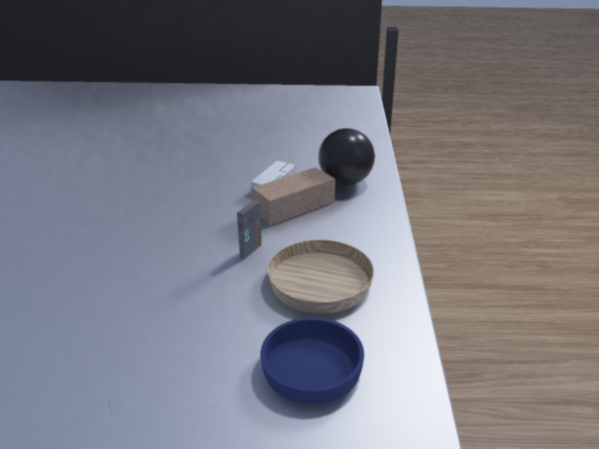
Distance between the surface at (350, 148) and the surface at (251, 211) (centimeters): 16.5 centimetres
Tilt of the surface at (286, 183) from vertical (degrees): 90°
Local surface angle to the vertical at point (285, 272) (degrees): 90°
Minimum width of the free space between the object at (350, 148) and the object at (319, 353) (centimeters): 24.0 centimetres
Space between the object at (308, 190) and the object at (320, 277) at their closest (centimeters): 6.3 centimetres
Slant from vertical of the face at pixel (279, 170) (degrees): 89°
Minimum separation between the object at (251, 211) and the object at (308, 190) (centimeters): 3.7 centimetres
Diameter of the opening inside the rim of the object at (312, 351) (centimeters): 7.4 centimetres
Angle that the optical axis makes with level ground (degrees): 32°
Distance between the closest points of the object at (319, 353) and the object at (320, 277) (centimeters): 2.1 centimetres
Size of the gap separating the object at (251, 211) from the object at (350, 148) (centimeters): 13.4 centimetres
